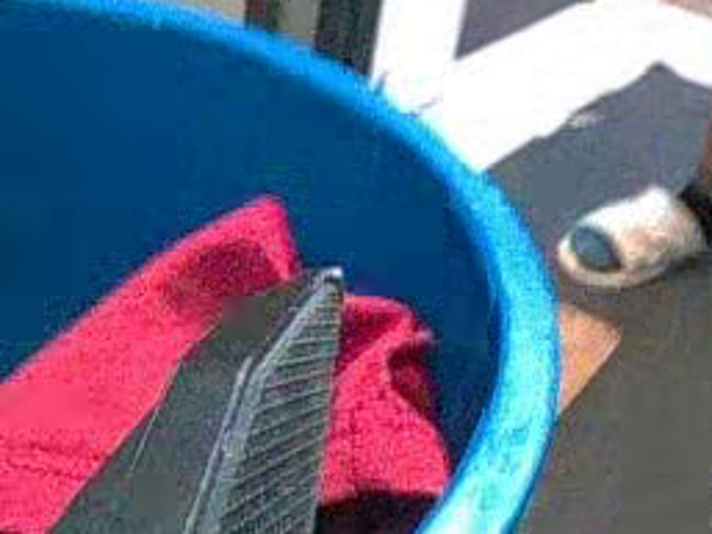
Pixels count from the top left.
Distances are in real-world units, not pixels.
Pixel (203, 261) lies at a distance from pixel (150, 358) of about 28mm.
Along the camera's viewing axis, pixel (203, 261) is 295mm out.
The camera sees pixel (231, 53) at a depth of 372mm.
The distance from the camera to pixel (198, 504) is 79mm.
